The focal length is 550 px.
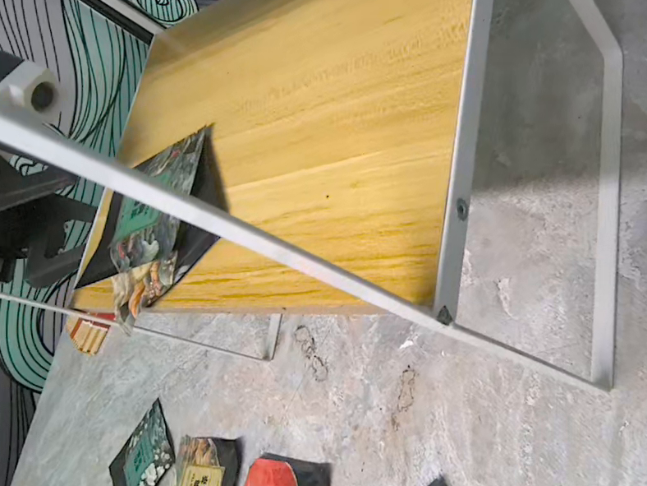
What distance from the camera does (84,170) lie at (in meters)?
0.116

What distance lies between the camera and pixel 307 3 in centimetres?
29.8

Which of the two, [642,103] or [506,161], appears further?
[506,161]

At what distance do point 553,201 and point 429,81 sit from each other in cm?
16.2

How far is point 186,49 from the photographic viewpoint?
38.3 centimetres

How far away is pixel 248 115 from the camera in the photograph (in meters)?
0.301

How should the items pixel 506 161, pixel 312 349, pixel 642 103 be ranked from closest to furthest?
pixel 642 103 → pixel 506 161 → pixel 312 349

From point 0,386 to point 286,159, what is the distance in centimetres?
67.5

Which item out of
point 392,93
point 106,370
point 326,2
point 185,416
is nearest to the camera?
point 392,93

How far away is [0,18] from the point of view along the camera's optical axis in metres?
0.798

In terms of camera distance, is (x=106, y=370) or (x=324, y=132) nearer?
(x=324, y=132)

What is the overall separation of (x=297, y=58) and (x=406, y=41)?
0.239ft

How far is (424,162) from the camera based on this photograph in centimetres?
20.2

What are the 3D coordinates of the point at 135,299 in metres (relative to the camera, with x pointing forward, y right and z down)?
(0.301, -0.094, 0.027)

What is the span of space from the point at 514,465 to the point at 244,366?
10.16 inches

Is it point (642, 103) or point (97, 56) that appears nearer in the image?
point (642, 103)

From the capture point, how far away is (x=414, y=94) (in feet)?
0.710

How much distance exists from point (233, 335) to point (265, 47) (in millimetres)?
275

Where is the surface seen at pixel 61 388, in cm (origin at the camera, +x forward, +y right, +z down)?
(72.6, -31.3, 16.6)

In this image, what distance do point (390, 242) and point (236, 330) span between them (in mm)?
338

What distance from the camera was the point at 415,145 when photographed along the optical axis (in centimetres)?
20.7

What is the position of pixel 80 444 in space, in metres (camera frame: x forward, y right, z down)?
(0.648, -0.260, 0.206)

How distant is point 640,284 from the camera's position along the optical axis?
0.924ft
